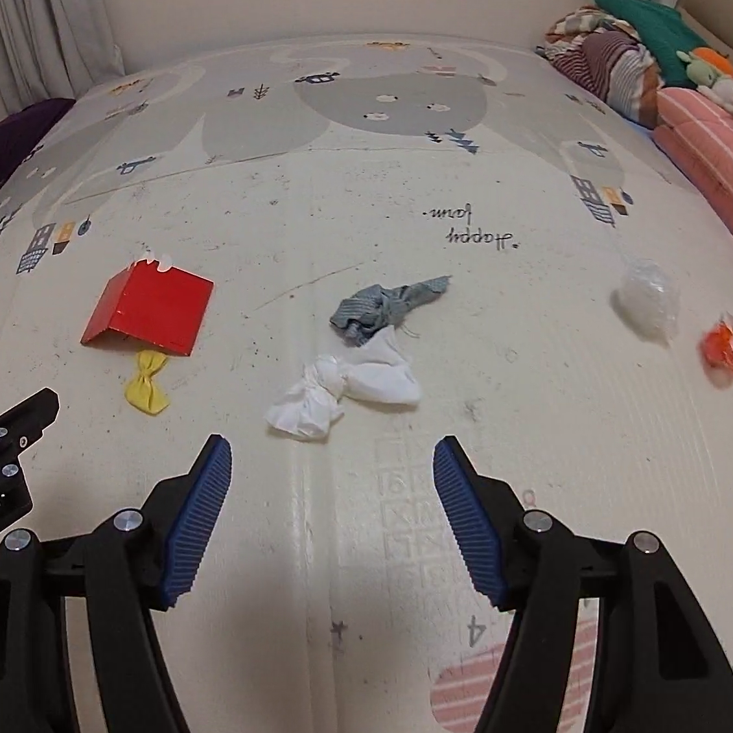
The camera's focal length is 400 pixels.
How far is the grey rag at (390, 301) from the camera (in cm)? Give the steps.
True size ~ 3.5 cm
Endpoints: (383, 287), (402, 322)
Size in the image = sqrt((402 - 383)**2 + (322 - 287)**2) = 40 px
Distance = focal length * true size / size in the image = 400 * 3.5 / 40 = 35.0 cm
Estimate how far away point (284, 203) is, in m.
0.450
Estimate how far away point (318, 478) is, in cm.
29.0
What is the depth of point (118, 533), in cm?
7.1
